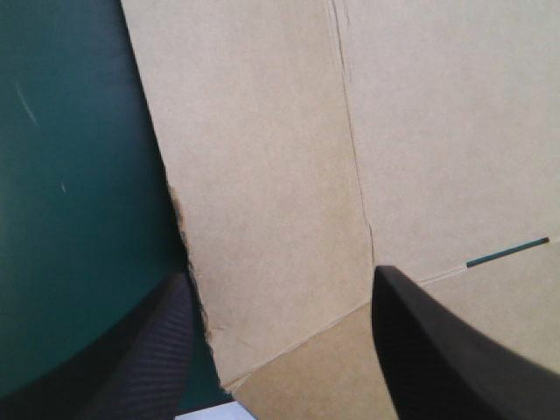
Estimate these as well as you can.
Operator: How far is pixel (138,136) beyond pixel (88,355) as seen from the camera? I need it in cm.
Robot: 10.9
Operator: Pixel (419,356) and the box at (263,131): which is further from the camera?
Robot: box at (263,131)
Operator: Which is further off, pixel (521,254) or pixel (132,182)?
Robot: pixel (521,254)
Operator: How far off is pixel (260,33) from whoever took this picture? I need it in cm.
Robot: 20.1
Operator: Need depth of pixel (101,253) from the camera. I need it in cm.
Robot: 18.8
Operator: How far off is pixel (419,356) from the box at (263,131)? I need it in cm.
Robot: 13.9
Operator: how far away is pixel (88,355) from pixel (138,136)
I need it in cm.
Robot: 12.4
Operator: Checking: how far is pixel (101,253) from pixel (260,33)? I need it in cm.
Robot: 12.1
